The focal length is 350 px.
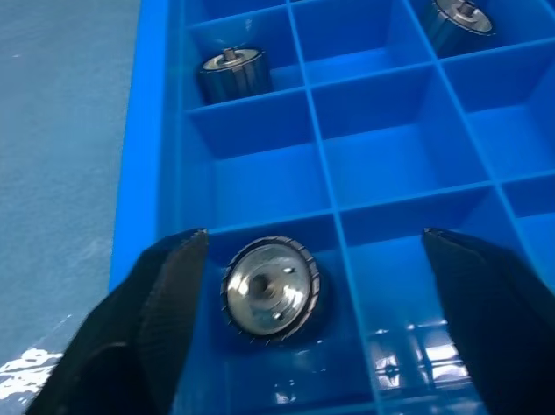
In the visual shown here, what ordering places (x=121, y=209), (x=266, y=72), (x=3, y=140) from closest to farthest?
(x=121, y=209)
(x=266, y=72)
(x=3, y=140)

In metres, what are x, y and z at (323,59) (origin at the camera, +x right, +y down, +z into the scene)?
(0.026, -0.083, 0.191)

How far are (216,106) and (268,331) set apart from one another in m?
0.093

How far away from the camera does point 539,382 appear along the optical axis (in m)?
0.060

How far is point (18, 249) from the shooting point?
0.557ft

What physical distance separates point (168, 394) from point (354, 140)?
0.132m

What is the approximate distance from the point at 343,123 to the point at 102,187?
127mm

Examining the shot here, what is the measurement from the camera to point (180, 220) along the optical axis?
121 millimetres

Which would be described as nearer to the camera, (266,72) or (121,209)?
(121,209)

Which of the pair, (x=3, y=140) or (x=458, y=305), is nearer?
(x=458, y=305)

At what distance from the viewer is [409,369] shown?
0.389 feet

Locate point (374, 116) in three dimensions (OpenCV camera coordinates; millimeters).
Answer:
(45, -42, 157)

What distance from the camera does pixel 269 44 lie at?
18.0 centimetres

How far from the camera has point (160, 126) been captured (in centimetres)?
12.2

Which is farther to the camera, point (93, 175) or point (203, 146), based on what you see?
point (93, 175)

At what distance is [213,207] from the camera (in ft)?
0.518

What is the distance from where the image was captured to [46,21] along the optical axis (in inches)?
10.59

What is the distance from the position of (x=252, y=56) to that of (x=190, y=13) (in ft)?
0.152

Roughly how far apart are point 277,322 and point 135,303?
57mm

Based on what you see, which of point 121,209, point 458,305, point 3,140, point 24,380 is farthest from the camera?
point 3,140

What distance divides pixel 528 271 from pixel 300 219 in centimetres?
6.7

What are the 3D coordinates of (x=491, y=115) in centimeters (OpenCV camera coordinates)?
(10.0, -4.3, 15.9)

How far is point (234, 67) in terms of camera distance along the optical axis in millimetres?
162
